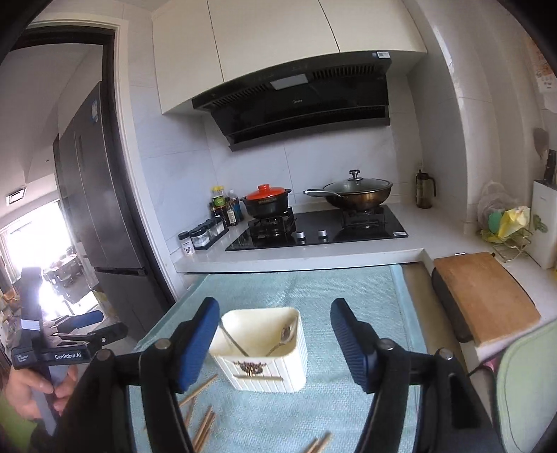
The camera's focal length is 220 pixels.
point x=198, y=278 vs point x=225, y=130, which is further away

Point x=225, y=130.

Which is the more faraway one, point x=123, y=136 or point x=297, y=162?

Point x=297, y=162.

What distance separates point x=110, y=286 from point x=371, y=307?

165.2 centimetres.

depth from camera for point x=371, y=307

51.9 centimetres.

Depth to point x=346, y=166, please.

115.3 centimetres.

